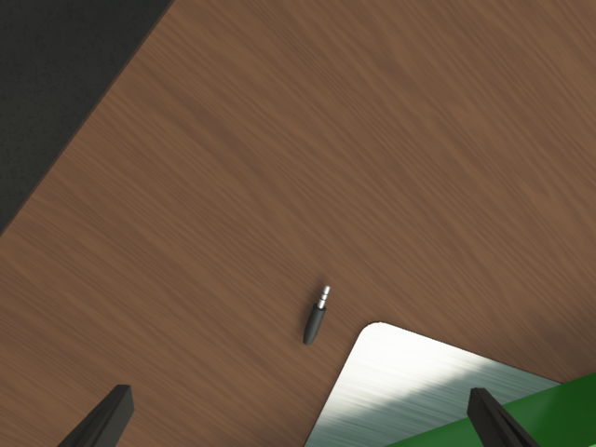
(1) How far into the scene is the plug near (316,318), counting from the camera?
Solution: 0.21 m
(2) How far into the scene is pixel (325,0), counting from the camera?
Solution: 0.17 m
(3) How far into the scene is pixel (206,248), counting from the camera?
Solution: 0.21 m
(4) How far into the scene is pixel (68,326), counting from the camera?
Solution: 0.23 m
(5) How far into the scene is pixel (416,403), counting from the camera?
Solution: 0.24 m
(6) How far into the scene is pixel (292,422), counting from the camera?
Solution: 0.25 m
